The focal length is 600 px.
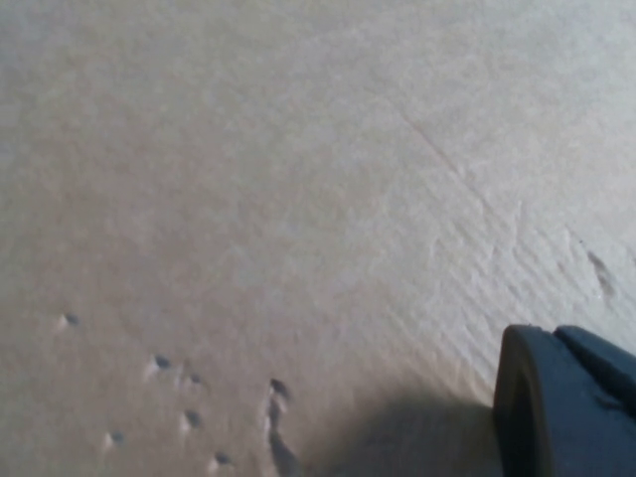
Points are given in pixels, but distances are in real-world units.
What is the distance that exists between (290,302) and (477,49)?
0.098 m

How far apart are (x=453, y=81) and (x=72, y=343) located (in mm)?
112

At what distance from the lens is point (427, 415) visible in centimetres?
10.9

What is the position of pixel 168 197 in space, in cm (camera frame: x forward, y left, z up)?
(11.6, 2.7, 1.0)

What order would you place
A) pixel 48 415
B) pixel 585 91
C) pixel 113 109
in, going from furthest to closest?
pixel 585 91 > pixel 113 109 > pixel 48 415

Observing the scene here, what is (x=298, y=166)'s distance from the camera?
128 millimetres

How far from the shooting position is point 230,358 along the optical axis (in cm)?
10.4

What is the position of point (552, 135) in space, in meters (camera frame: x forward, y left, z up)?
(0.158, -0.062, 0.029)

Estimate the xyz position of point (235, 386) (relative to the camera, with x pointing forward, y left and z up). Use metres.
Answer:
(0.102, 0.013, -0.024)

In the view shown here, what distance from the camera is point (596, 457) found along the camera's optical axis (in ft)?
0.246

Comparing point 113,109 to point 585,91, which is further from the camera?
point 585,91

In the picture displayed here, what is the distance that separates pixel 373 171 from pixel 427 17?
6.0 cm

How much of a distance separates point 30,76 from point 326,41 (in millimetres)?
69

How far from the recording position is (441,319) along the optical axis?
12.0 centimetres

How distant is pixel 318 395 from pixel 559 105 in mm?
110

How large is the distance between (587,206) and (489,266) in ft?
0.123

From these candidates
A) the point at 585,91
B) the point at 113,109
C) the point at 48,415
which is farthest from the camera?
the point at 585,91

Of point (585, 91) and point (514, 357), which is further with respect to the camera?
point (585, 91)

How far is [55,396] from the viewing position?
0.307 ft

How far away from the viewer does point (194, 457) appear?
9.5 centimetres

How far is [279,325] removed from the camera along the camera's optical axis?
0.109 metres

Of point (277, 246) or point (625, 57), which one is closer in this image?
point (277, 246)

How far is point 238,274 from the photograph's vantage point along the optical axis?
0.112 m
